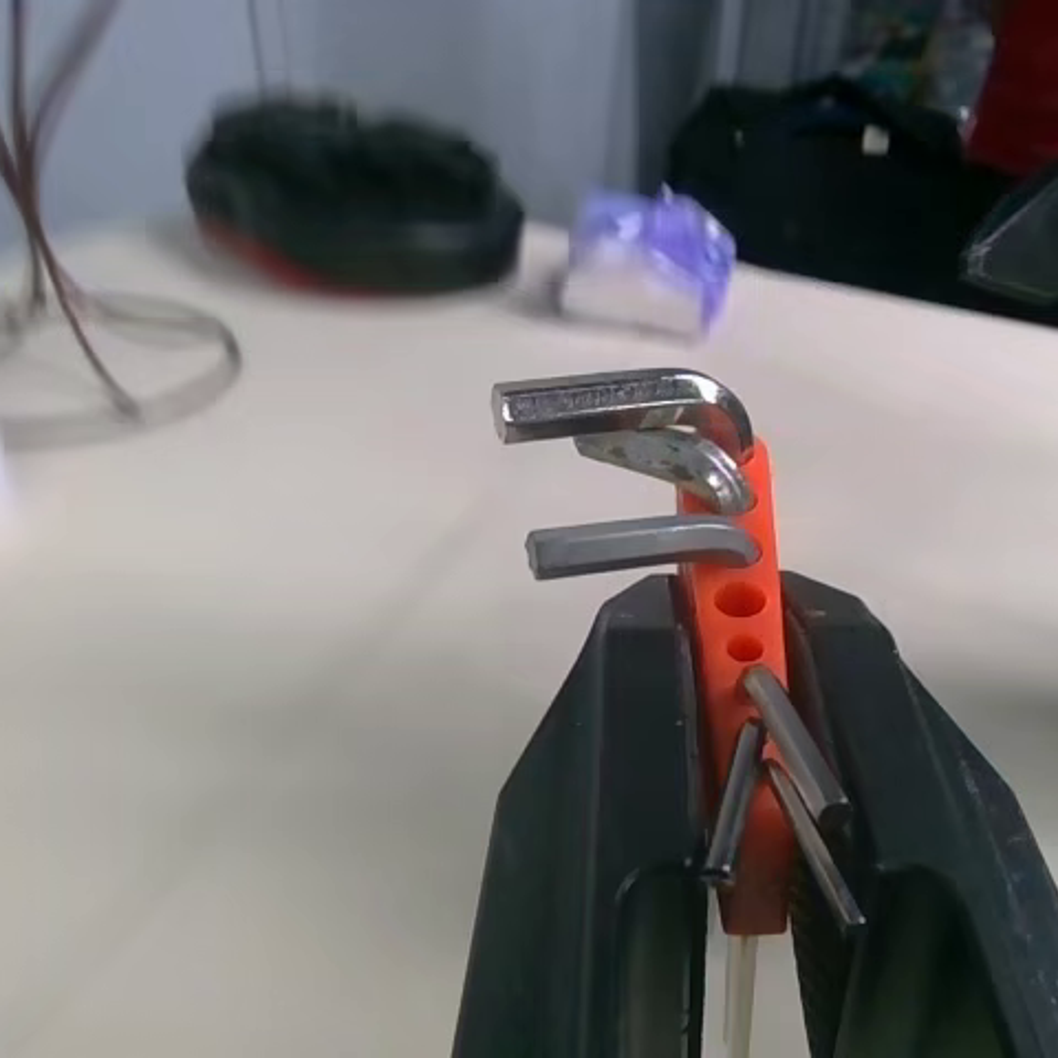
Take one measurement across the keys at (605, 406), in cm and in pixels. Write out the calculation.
Real size ≈ 2.4 cm
Edge pixels: (492, 400), (747, 415)
Size in pixels = √((747 − 492)² + (415 − 400)²) = 255 px
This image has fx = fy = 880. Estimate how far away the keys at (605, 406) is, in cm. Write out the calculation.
Distance from the camera = focal length × real size / size in pixels = 880 × 2.4 / 255 = 8.3 cm
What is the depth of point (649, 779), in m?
0.063
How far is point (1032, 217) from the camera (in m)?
0.168
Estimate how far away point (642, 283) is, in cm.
53.9
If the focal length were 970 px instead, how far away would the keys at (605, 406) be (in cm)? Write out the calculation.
Distance from the camera = focal length × real size / size in pixels = 970 × 2.4 / 255 = 9.1 cm
